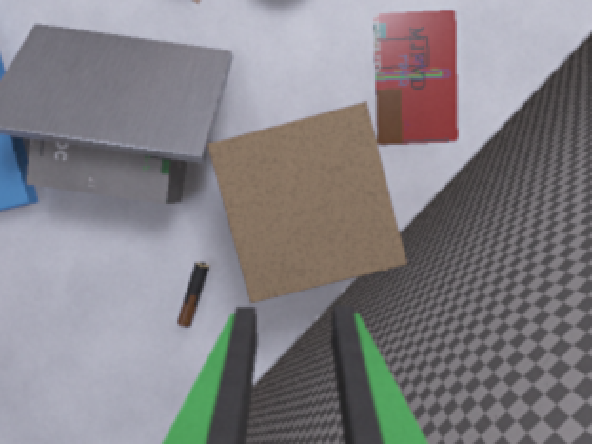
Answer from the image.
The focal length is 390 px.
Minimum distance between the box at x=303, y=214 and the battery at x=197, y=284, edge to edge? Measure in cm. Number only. 3.2
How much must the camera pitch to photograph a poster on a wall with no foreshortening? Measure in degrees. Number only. 85
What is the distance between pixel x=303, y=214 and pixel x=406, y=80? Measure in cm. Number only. 12.5
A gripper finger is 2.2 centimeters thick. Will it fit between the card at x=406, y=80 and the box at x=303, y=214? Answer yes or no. no
